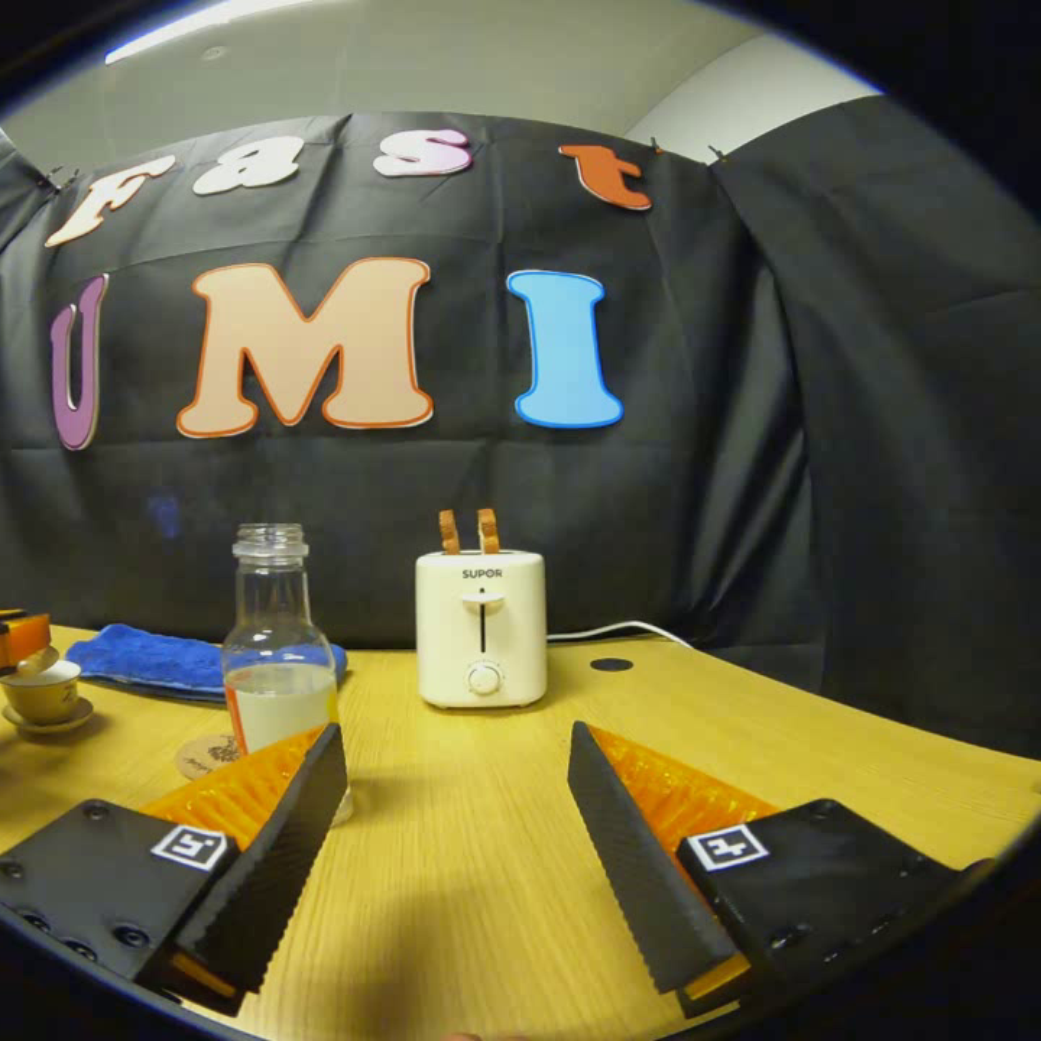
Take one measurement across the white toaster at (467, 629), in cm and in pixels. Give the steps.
Actual size ~ 12.6 cm
Endpoints: (417, 631), (545, 627)
Size in the image = sqrt((545 - 417)**2 + (631 - 627)**2) = 128 px
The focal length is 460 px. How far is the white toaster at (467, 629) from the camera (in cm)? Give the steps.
Depth = focal length * actual size / size in the image = 460 * 12.6 / 128 = 45.3 cm
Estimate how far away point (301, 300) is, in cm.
60.0
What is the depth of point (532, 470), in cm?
66.2
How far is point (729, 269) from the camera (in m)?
0.663
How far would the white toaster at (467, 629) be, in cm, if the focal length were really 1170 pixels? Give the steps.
Depth = focal length * actual size / size in the image = 1170 * 12.6 / 128 = 115.2 cm
